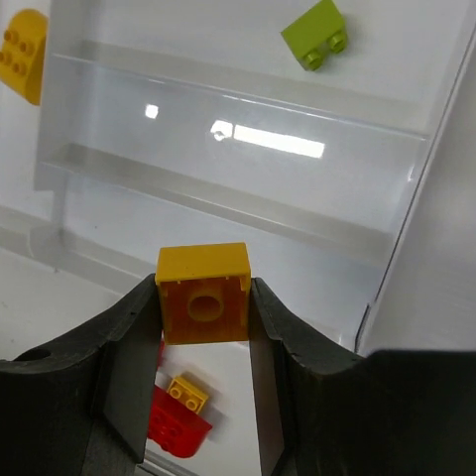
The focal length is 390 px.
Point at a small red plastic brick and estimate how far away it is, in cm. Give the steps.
Position in the image: (176, 426)
Endpoints: (158, 443), (185, 406)
Apparent size = sqrt((185 - 158)^2 + (443 - 406)^2) = 46 px
Physical size: about 3.6 cm
Distance from the camera = focal length * physical size / apparent size = 390 * 3.6 / 46 = 30.5 cm
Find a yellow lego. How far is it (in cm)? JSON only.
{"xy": [21, 54], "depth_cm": 28.4}
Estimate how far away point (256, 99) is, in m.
0.267
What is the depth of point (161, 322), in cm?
13.7
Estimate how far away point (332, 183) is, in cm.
26.0
